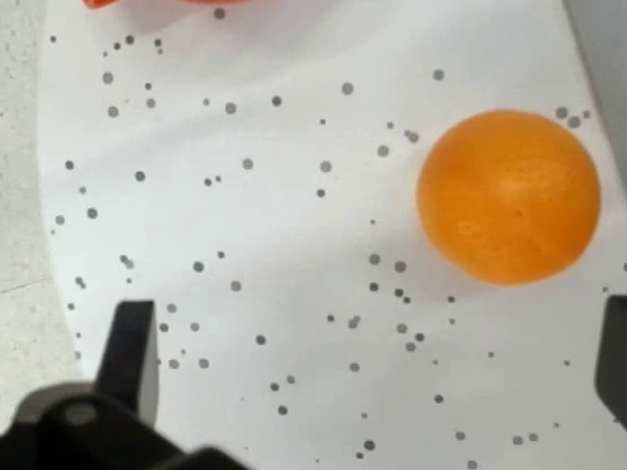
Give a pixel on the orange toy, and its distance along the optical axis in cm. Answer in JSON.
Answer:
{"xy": [508, 196], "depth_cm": 18.8}

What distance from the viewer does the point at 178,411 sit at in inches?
10.23

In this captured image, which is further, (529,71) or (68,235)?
(68,235)

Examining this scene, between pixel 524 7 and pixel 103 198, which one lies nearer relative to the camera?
pixel 524 7

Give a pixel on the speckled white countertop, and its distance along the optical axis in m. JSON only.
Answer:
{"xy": [255, 225], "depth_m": 0.241}

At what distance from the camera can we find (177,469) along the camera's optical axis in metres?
0.092

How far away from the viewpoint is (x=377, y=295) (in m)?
0.241

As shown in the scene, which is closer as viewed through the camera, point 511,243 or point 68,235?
point 511,243

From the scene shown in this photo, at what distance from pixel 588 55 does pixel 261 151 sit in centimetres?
8.9

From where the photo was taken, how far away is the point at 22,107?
0.826 metres

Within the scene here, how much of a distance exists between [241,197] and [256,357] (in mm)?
50

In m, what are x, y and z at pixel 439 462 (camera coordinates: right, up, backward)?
(0.037, -0.069, -0.252)

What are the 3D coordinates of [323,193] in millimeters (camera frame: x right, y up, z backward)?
(2, 12, -238)

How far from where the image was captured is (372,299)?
24.2 cm

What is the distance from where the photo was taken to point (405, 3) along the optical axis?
0.220 meters

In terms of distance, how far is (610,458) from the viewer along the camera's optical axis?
0.800 feet

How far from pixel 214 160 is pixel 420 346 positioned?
81mm

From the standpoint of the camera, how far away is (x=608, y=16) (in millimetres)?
207
